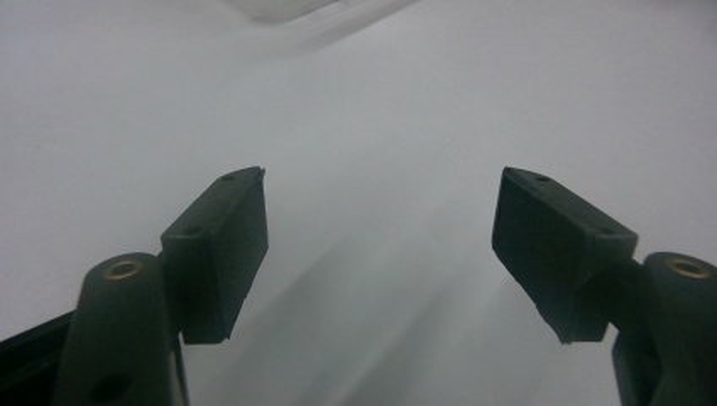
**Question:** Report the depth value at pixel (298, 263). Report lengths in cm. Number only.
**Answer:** 12.0

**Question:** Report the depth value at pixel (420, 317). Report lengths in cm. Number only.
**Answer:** 11.3

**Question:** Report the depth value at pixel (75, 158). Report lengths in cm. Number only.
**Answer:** 13.6

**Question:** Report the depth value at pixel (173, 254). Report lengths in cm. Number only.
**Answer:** 6.9

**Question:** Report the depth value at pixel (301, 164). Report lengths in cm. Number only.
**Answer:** 14.4

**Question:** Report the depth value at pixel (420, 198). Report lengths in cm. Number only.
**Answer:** 14.0

